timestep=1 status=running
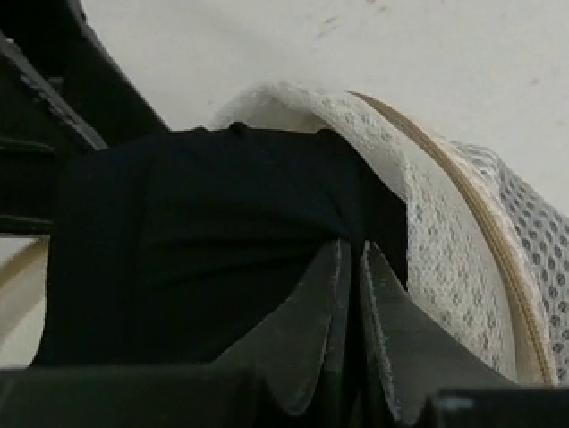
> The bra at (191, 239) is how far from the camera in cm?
16.0
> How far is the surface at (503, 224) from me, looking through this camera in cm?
13.6
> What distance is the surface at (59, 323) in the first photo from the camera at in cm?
16.8
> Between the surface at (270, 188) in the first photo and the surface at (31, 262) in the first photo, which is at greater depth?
surface at (31, 262) in the first photo
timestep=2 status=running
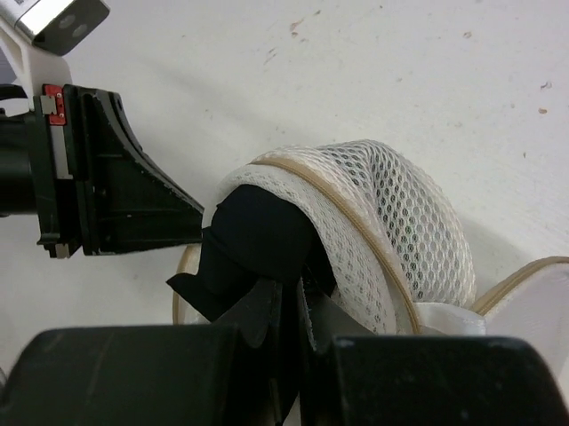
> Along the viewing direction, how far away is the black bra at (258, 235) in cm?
12.6
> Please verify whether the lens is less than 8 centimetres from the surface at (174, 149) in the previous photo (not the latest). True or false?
false
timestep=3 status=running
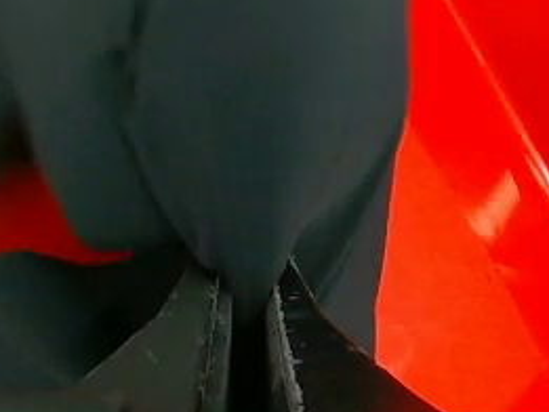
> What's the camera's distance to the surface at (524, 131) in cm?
33.4
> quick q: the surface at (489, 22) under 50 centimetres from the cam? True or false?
true
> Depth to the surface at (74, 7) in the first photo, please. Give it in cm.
27.2
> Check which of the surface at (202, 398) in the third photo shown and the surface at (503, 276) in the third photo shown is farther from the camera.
surface at (503, 276) in the third photo shown
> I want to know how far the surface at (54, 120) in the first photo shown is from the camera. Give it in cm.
19.4
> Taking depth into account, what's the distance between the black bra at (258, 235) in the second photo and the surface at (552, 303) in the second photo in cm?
24.3
